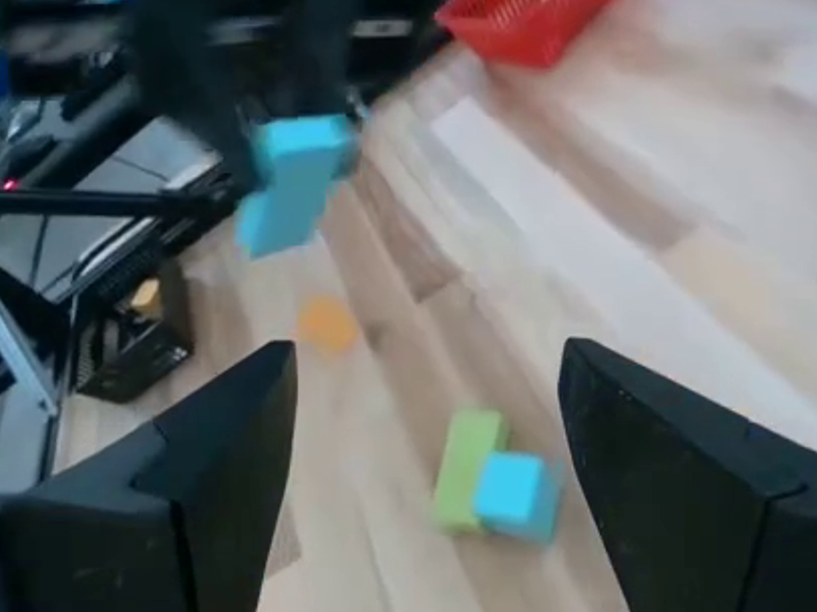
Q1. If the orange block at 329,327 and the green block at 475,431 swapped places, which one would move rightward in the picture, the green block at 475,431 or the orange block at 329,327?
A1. The orange block.

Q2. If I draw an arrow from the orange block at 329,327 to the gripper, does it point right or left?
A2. Right.

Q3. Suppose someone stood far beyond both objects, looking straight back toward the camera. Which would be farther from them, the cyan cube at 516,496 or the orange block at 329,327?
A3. The cyan cube.

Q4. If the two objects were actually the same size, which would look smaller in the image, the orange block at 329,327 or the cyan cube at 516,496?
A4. The orange block.

